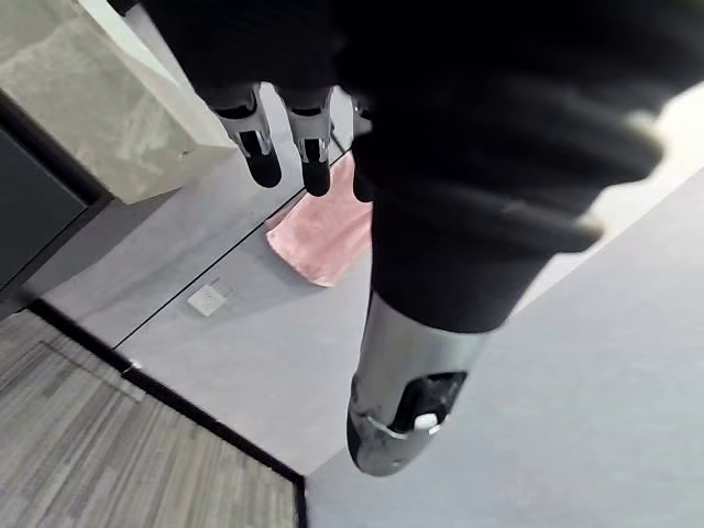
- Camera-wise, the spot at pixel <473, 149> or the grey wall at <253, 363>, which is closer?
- the spot at pixel <473, 149>
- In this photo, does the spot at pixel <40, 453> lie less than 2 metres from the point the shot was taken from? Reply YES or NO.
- YES
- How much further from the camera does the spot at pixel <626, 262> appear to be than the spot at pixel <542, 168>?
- 0.973 metres
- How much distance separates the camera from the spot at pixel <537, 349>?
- 1.033 metres
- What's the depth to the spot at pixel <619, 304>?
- 0.966 metres
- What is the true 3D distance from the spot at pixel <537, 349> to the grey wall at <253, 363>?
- 0.889 metres
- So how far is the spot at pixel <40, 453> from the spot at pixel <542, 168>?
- 1.069 metres
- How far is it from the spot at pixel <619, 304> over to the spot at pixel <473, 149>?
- 1.167 metres
